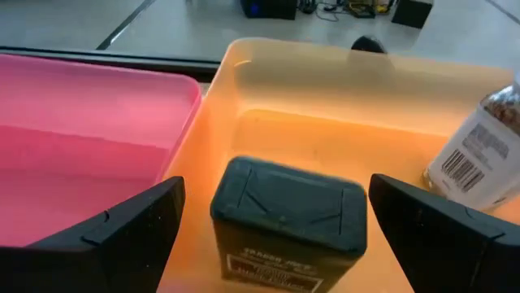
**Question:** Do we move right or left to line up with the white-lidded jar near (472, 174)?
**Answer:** Should be right.

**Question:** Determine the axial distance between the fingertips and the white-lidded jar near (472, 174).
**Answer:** Approx. 0.059m.

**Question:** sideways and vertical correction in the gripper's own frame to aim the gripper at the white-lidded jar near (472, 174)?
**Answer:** It's 0.130m right and 0.023m down in the gripper's frame.

